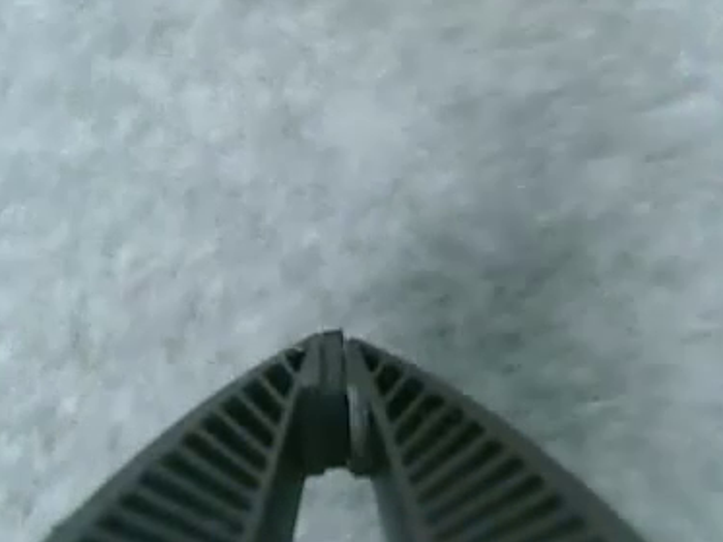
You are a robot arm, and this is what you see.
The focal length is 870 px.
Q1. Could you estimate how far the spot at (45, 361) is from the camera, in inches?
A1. 9 inches.

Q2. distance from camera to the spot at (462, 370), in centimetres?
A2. 23 centimetres.

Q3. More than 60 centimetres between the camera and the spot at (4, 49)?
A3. No.

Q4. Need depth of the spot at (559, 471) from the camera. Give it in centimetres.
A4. 10 centimetres.

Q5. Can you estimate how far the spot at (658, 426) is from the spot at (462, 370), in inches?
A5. 2 inches.

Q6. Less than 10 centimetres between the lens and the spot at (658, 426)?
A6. No.

